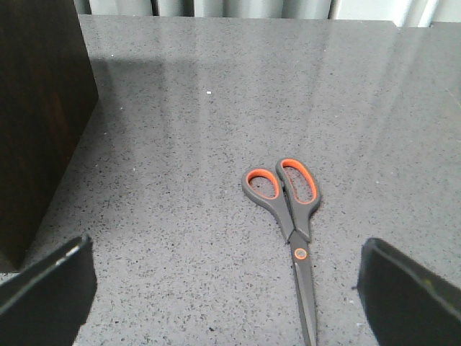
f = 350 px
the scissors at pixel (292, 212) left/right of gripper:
Right
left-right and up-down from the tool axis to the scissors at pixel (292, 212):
Right: 6.0 cm; down: 9.2 cm
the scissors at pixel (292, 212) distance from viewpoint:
34.2 cm
